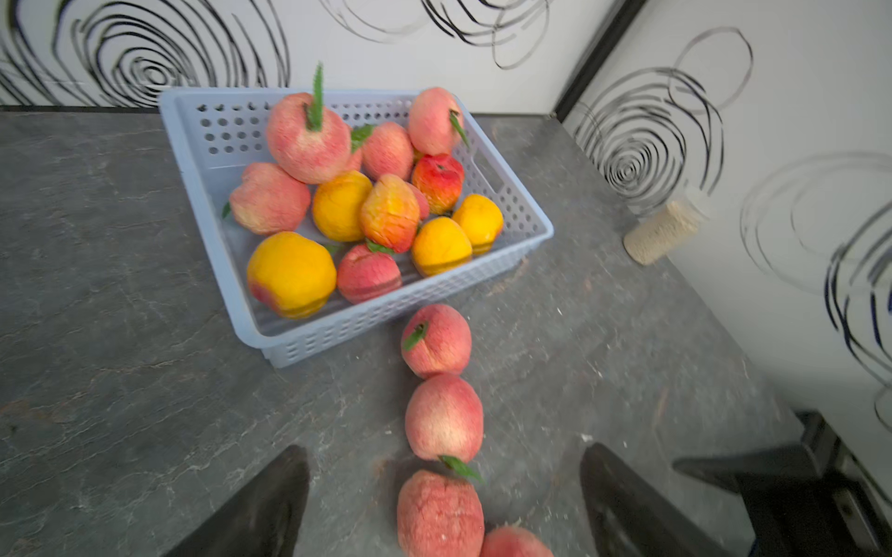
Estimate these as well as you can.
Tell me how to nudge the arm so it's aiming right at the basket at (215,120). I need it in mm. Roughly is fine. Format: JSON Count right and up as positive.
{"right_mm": -230, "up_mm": 81}
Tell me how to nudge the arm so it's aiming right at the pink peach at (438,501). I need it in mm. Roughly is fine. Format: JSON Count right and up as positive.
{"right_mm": -4, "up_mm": -153}
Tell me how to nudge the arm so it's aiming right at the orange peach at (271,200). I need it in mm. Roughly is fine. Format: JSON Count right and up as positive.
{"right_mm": -160, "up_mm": 20}
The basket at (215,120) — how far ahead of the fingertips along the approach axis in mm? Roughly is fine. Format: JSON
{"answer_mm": 288}
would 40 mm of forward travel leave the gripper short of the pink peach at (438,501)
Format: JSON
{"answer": true}
